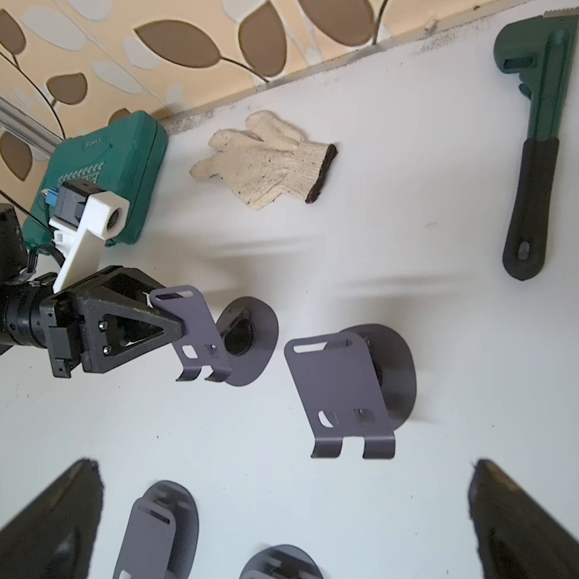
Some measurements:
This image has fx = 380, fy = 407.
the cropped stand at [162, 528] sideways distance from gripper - Left by 0.108m.
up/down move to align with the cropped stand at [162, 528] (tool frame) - Down by 0.254m.
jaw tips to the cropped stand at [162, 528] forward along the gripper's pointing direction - 0.143m.
